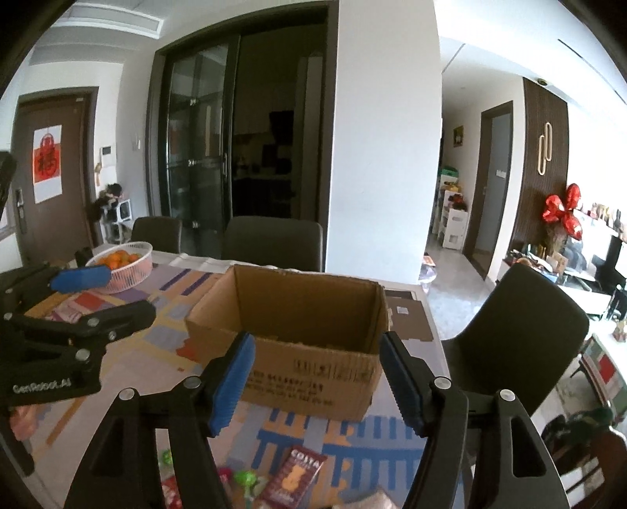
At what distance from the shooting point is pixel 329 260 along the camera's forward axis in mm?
1489

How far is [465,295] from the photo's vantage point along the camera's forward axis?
79.28 inches

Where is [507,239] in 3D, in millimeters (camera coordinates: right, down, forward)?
(1879, -296, 1834)

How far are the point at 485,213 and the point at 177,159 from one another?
11.825 feet

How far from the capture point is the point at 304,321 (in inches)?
15.17

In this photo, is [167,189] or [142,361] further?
[167,189]

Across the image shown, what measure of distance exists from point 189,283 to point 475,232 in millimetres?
3505

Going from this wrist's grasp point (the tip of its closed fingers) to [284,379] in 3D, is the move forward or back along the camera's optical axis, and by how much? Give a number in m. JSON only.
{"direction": "forward", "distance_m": 0.121}

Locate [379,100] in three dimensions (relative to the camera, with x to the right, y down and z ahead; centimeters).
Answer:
(33.3, -90.5, 102.9)

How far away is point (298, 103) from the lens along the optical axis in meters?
1.333

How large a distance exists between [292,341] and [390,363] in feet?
1.123

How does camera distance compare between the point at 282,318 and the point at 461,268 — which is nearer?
the point at 282,318

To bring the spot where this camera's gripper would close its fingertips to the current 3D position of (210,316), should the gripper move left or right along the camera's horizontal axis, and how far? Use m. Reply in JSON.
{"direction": "left", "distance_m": 0.145}

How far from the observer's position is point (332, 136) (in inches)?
46.05

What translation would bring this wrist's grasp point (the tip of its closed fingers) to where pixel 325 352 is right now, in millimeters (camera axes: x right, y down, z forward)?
(7, 41, 88)

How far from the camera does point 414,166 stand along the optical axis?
1.149 meters

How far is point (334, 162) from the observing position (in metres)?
1.233

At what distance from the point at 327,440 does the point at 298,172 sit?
155.9 centimetres

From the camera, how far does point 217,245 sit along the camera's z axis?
179.6 centimetres

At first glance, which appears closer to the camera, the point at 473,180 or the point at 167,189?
the point at 167,189

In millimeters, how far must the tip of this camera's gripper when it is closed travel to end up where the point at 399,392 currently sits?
61

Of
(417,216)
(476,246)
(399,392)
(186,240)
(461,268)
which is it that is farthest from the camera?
(476,246)

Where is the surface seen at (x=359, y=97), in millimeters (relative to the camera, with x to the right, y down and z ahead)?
(229, -926, 1042)

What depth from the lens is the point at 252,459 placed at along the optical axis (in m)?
0.222

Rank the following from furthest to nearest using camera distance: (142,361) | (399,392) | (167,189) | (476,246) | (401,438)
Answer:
(476,246), (167,189), (142,361), (401,438), (399,392)

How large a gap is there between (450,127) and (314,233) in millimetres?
4342

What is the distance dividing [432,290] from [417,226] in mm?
1022
